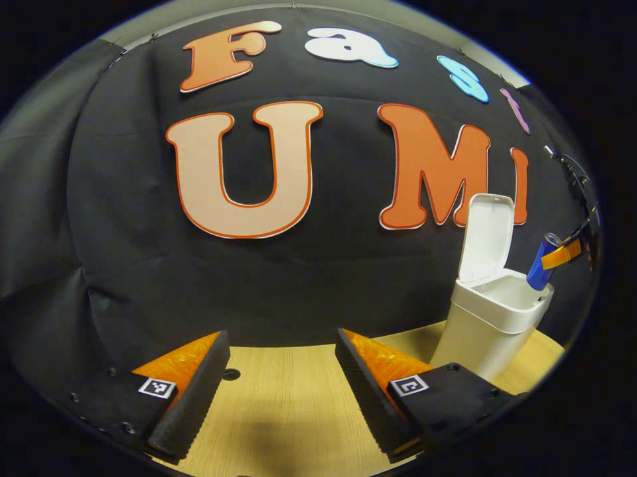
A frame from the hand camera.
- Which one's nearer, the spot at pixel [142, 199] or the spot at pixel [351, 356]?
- The spot at pixel [351, 356].
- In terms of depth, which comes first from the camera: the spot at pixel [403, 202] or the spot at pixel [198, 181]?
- The spot at pixel [198, 181].
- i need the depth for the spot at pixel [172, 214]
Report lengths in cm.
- 38.8 cm.
